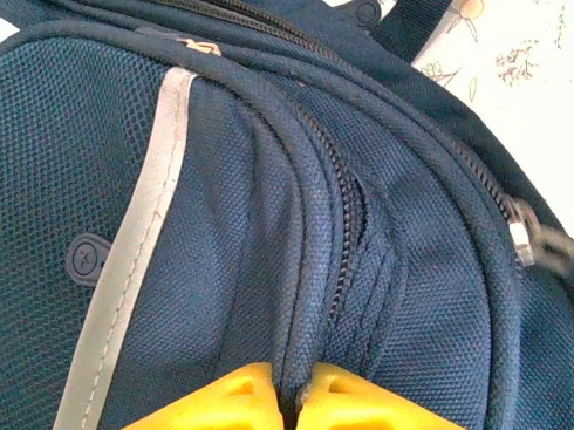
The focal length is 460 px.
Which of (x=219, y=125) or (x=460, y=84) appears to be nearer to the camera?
(x=219, y=125)

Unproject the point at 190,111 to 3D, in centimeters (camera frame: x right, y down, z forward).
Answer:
(-2.1, -2.3, 10.1)

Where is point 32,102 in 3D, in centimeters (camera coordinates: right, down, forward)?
(-6.2, -2.7, 11.0)

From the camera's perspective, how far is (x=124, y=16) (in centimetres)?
12.2

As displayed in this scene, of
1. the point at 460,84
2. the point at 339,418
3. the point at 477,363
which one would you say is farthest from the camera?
the point at 460,84

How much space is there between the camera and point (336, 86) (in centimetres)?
10.7

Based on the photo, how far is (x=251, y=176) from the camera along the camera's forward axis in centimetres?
9.4

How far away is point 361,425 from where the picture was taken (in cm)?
7.0

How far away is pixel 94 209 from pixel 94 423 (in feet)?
0.157

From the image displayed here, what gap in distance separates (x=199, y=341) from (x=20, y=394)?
4.5cm

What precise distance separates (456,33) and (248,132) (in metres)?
0.148

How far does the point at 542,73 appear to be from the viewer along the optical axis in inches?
7.54

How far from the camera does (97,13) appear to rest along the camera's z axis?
12.4 centimetres

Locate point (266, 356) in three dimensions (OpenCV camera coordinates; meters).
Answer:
(-0.004, 0.028, 0.091)

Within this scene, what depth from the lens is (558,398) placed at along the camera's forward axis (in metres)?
0.101

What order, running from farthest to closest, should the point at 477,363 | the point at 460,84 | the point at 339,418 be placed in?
the point at 460,84, the point at 477,363, the point at 339,418

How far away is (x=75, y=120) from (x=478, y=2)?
17.8 cm

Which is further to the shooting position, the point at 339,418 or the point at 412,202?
the point at 412,202

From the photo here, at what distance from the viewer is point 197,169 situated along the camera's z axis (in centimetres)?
9.8

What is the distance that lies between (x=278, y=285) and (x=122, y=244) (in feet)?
0.133

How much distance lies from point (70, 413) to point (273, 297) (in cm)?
5.5

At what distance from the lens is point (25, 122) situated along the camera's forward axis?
110 mm

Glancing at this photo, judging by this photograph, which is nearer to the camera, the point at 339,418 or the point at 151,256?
the point at 339,418
